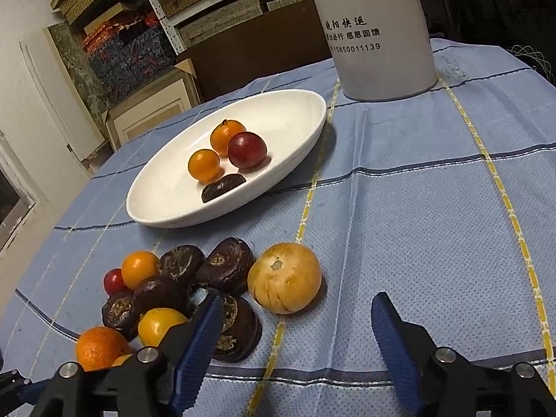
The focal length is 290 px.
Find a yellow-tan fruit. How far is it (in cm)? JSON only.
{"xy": [284, 278], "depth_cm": 15.4}
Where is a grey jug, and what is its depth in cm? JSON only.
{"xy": [372, 21], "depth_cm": 26.3}
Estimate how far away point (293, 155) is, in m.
0.233
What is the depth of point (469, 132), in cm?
23.1
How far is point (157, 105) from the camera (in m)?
1.188
